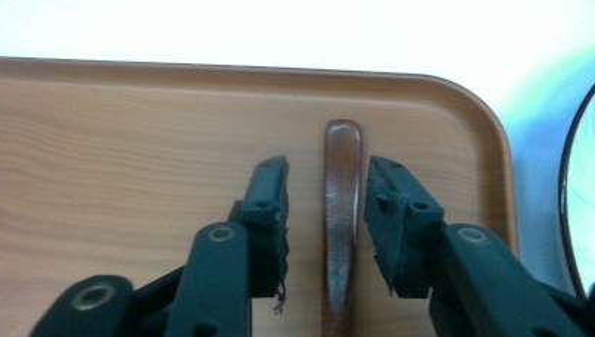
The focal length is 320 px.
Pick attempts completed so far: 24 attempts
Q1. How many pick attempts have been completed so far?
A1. 24 attempts

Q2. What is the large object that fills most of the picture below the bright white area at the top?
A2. It is a light brown tray with a wood-grain look and a raised rim.

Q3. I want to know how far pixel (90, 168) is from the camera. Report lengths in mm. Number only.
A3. 153

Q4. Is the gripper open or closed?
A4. The gripper is open.

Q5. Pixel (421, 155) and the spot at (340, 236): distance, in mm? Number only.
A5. 49

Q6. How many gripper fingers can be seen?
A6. Two fingers.

